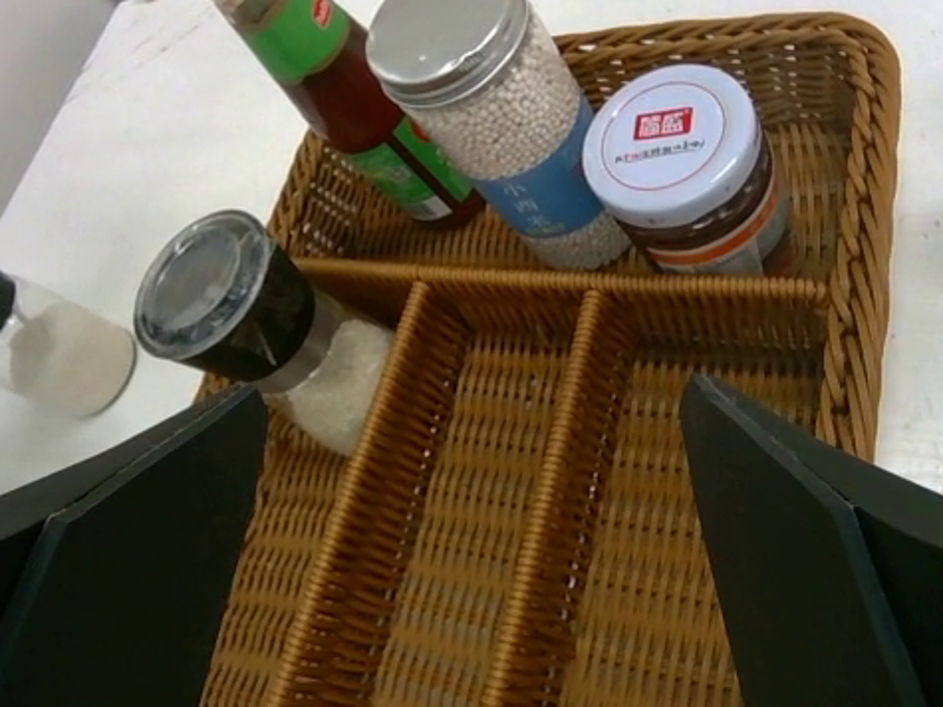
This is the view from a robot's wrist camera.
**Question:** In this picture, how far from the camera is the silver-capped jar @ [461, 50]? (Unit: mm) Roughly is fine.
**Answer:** 253 millimetres.

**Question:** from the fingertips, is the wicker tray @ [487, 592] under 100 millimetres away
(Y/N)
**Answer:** N.

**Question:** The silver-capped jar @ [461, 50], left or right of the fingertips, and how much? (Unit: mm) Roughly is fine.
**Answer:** Left 6 millimetres.

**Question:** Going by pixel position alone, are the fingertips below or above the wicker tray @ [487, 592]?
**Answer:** Above.

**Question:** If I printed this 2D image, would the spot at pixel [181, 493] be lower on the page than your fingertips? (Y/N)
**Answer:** Y.

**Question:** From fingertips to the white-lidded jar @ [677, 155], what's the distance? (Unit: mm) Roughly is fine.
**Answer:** 148 millimetres.

